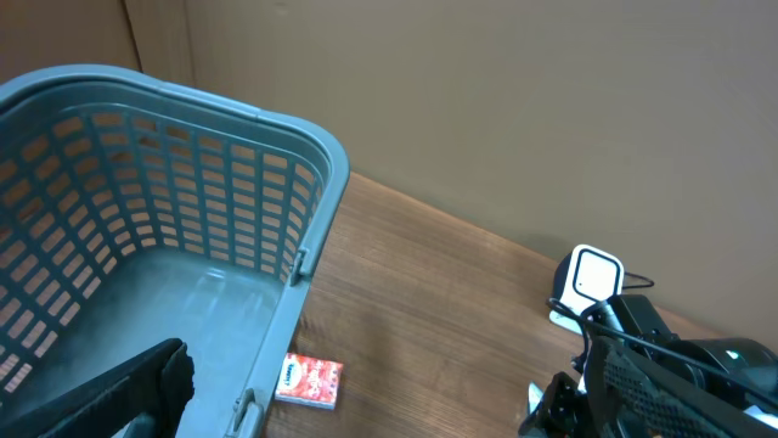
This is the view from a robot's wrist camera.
Q: how far ahead along the gripper direction is the basket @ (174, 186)
Give it in centimetres. Roughly is fine. Tell me briefly.
A: 35 cm in the pointing direction.
Q: teleop check: sideways distance from claw to the red packet? Give it in centimetres. Roughly is fine. Answer in a sentence.
A: I'd say 10 cm to the left.
Q: Is the red packet higher or lower than the gripper's aim point in the wrist camera, and by what distance? Give it in centimetres. Roughly is fine. Answer in a sentence.
A: Go 31 cm down.
Q: So is the basket left of the fingers, or right of them? Answer in a sentence.
A: The answer is left.
Q: how far ahead of the gripper tips is the red packet along its axis
Give it in centimetres. Roughly is fine. Tell me briefly.
A: 27 cm forward.
